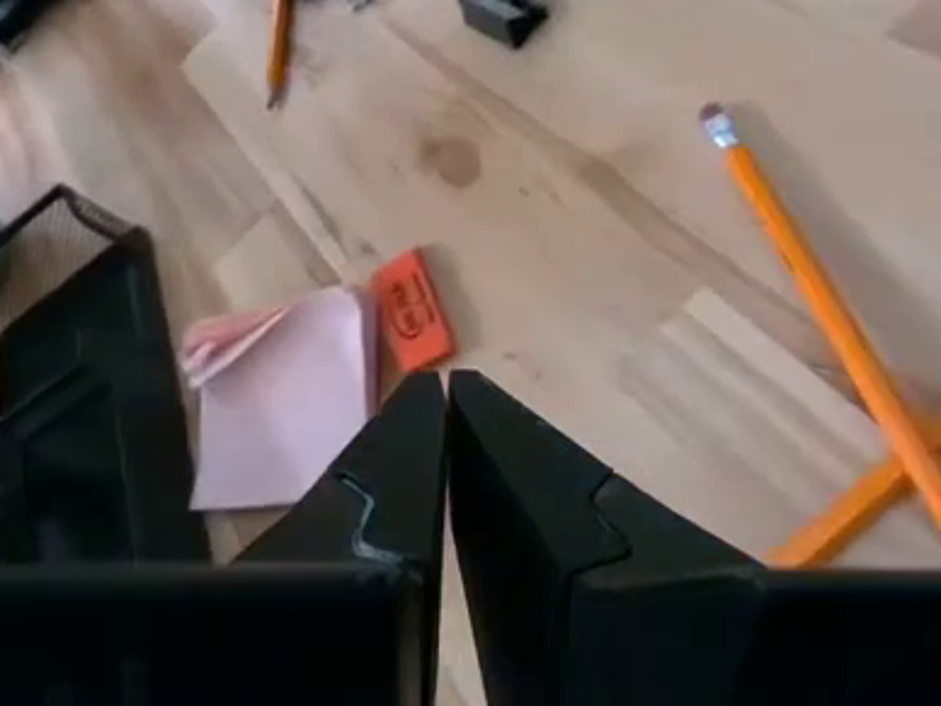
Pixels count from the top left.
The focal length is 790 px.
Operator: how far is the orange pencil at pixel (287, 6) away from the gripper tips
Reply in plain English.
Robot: Approximately 0.346 m.
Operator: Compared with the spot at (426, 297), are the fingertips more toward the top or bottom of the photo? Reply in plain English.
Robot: The fingertips are nearer the bottom of the photo than the spot at (426, 297).
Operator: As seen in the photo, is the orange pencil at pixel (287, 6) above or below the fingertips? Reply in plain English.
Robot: In the photo, the orange pencil at pixel (287, 6) is above the fingertips.
